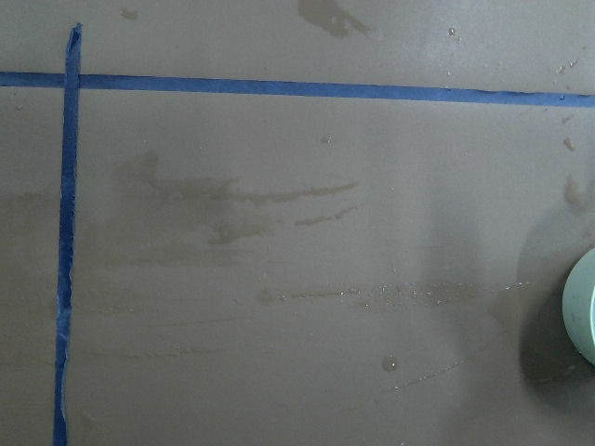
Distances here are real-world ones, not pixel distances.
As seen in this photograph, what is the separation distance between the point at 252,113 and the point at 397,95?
0.107 meters

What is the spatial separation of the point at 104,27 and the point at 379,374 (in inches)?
12.38

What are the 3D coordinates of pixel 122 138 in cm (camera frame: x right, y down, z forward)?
(-12.3, -6.1, 30.2)

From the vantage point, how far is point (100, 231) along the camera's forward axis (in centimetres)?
30.0

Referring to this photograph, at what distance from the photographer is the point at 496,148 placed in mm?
321

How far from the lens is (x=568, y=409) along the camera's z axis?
0.321m

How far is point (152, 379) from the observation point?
30.0 cm

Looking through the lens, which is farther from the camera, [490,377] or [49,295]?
[490,377]

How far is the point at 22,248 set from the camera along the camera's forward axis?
295 mm

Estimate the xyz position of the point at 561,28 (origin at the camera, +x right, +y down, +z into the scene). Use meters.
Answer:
(0.201, -0.150, 0.327)

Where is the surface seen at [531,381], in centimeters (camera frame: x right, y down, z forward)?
(17.3, 11.6, 31.9)

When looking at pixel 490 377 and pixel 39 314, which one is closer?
pixel 39 314

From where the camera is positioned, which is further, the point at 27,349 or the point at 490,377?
the point at 490,377

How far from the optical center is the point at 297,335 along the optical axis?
30.8 centimetres

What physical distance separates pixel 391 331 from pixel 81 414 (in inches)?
8.80

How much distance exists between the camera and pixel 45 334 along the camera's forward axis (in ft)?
0.968

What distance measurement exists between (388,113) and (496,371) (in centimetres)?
20.5

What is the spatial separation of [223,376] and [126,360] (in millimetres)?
67

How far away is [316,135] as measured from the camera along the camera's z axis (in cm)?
31.2

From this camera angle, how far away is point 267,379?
0.305m

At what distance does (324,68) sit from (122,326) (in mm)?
232
